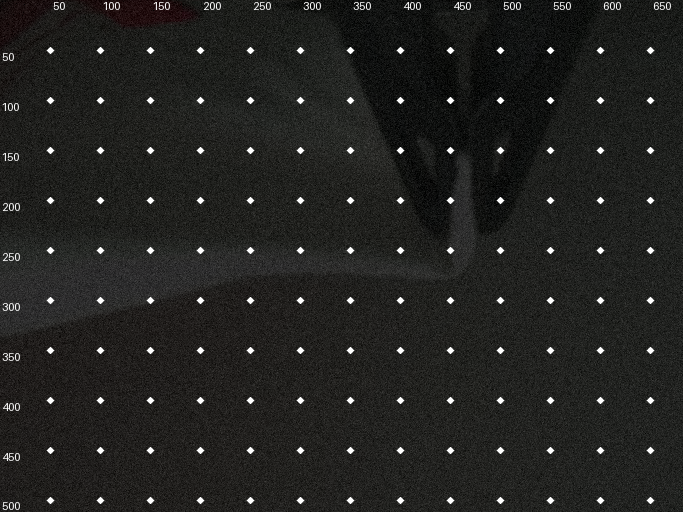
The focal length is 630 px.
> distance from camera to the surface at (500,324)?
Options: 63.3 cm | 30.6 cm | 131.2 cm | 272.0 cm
30.6 cm
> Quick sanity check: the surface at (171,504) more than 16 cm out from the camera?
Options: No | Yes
Yes
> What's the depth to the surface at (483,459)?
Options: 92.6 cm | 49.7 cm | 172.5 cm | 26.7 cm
26.7 cm
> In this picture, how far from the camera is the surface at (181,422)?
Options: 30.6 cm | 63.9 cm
30.6 cm
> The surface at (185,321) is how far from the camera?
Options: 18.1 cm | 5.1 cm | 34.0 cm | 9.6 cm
34.0 cm
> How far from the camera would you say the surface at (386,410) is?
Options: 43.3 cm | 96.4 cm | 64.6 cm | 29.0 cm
29.0 cm
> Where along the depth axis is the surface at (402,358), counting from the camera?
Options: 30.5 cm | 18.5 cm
30.5 cm
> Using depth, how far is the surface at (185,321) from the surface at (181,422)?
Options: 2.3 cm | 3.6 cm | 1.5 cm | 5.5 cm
5.5 cm
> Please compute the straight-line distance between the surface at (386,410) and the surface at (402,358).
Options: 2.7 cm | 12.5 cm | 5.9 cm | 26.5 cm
2.7 cm
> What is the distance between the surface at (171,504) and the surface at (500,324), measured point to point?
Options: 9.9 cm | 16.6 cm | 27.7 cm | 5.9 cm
16.6 cm
